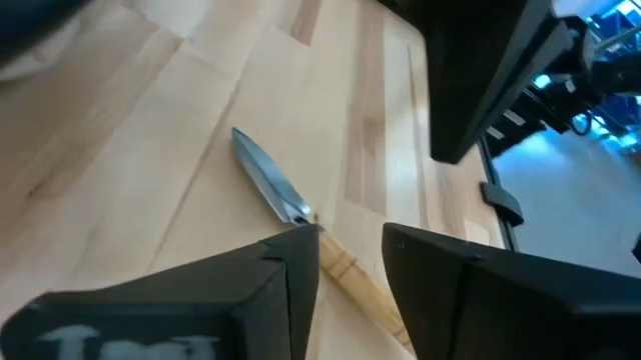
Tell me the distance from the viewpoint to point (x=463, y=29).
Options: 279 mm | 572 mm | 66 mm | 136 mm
136 mm
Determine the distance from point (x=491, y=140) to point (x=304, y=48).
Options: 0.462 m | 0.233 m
0.462 m
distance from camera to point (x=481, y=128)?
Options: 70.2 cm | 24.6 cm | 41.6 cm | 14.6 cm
14.6 cm
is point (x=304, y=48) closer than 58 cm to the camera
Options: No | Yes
Yes
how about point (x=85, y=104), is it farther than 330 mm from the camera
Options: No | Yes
No
